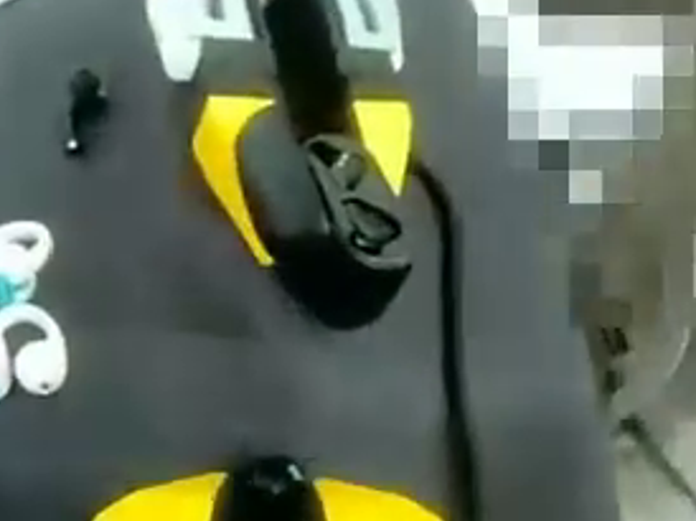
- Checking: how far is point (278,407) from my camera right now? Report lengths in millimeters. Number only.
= 137
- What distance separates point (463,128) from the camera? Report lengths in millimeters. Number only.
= 211
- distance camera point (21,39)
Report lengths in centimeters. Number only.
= 19.4
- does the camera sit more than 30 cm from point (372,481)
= Nope.
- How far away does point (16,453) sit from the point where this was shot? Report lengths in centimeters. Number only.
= 11.3
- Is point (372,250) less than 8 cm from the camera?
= Nope.
